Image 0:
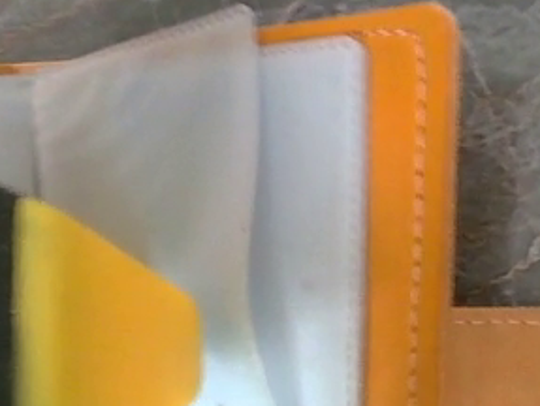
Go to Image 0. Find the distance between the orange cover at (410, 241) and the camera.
Around 99 millimeters
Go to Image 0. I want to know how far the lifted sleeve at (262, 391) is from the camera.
Around 114 millimeters
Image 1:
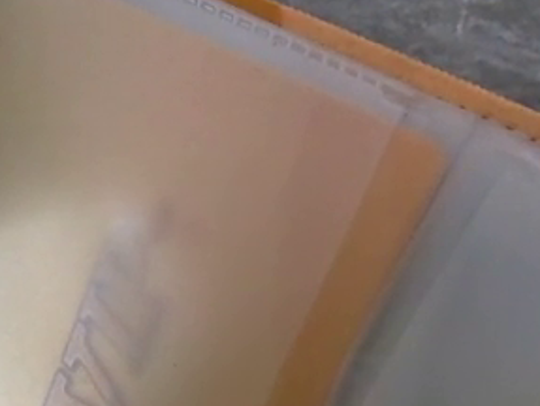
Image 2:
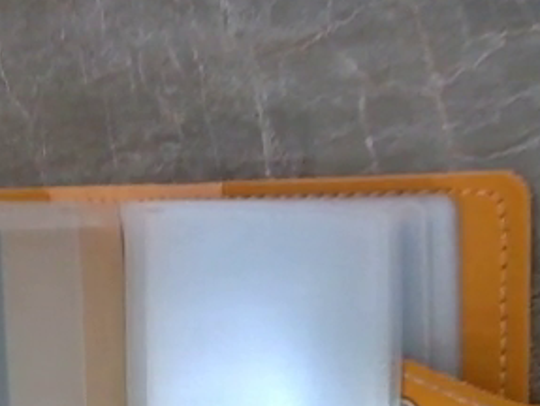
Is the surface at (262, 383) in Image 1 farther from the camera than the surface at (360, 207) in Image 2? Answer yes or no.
No
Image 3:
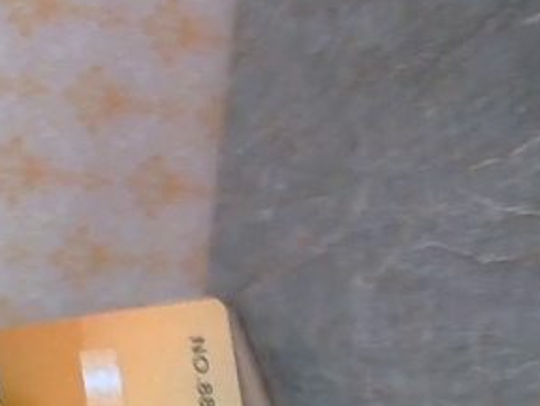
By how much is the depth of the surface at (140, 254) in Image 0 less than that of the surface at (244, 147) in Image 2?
25 millimeters
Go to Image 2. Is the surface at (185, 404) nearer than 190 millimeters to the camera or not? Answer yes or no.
Yes
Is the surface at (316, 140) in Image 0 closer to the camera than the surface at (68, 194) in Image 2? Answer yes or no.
Yes
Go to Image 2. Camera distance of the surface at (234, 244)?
Around 137 millimeters
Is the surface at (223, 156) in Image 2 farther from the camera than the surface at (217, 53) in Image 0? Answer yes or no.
Yes
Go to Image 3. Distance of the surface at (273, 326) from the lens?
Around 510 millimeters
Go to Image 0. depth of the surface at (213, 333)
Around 118 millimeters
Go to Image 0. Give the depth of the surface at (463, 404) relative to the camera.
Around 107 millimeters
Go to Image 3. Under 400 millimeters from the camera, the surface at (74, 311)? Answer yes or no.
No
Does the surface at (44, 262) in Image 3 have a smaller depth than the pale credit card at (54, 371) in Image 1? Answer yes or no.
No
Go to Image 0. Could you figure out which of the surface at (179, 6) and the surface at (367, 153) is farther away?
The surface at (179, 6)
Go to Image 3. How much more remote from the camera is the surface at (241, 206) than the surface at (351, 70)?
Around 137 millimeters
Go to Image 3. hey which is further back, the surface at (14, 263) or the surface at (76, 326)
The surface at (14, 263)
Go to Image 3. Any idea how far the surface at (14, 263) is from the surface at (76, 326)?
Around 547 millimeters
